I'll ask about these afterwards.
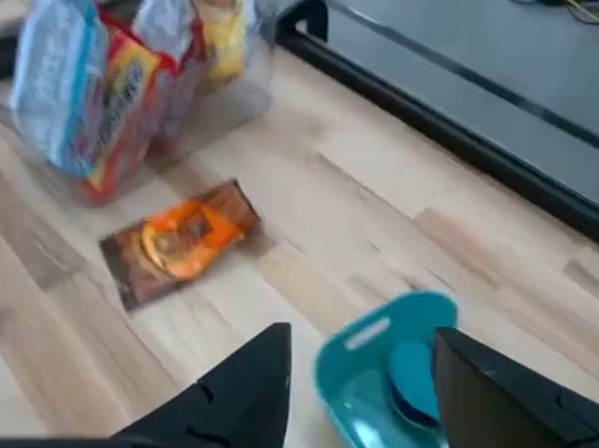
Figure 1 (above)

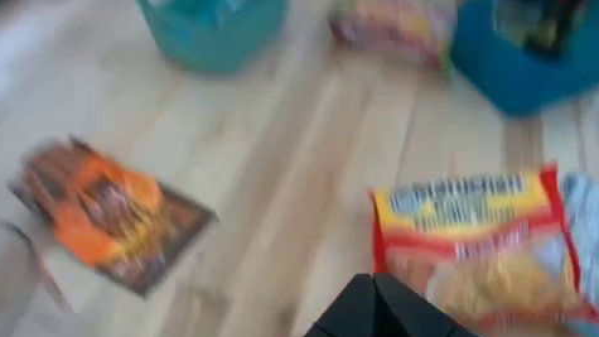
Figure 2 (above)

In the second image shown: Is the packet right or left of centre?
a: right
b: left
a

